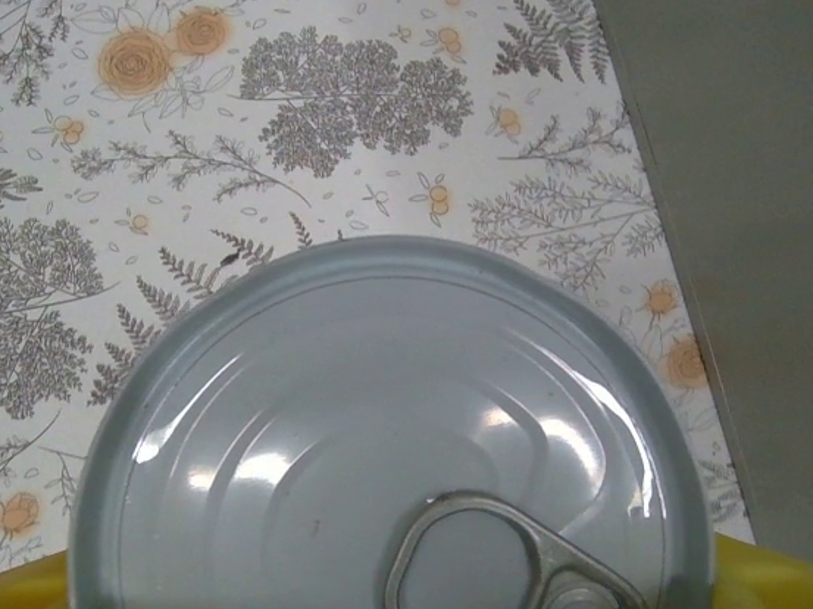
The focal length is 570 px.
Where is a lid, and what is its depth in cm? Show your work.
Pixel: (391, 472)
Opposite edges: (87, 465), (693, 465)
Span in pixels = 693 − 87 = 606 px
Actual span ≈ 7.3 cm
Distance = focal length × actual span ÷ span in pixels = 570 × 7.3 ÷ 606 = 6.9 cm
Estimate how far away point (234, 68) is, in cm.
32.3
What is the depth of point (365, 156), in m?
0.32
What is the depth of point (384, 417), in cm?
7.1
